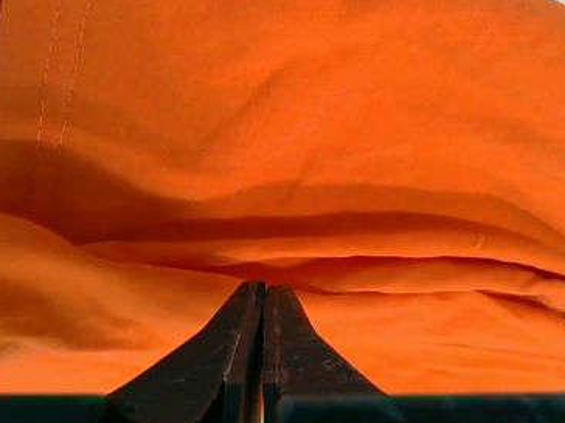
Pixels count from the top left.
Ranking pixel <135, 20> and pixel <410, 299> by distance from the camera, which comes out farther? pixel <410, 299>
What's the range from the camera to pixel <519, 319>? 0.236 metres
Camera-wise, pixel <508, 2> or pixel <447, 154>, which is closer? pixel <508, 2>
